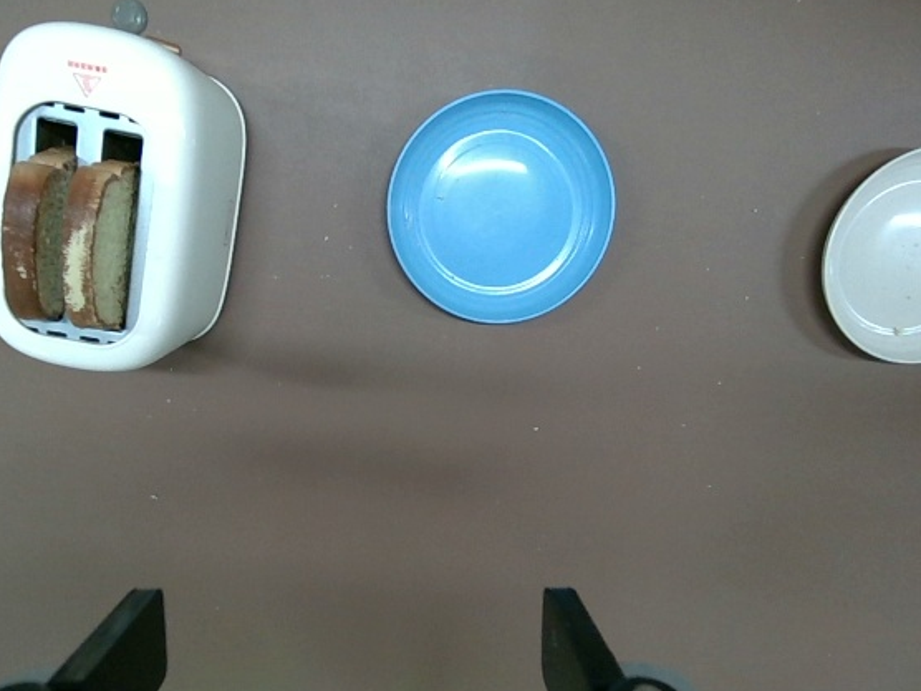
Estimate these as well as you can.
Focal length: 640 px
Q: Is the blue plate's width under 12 inches?
A) No B) Yes
A: B) Yes
Q: How far does the camera sit from the blue plate?
A) 22.4 inches B) 10.3 inches
A: A) 22.4 inches
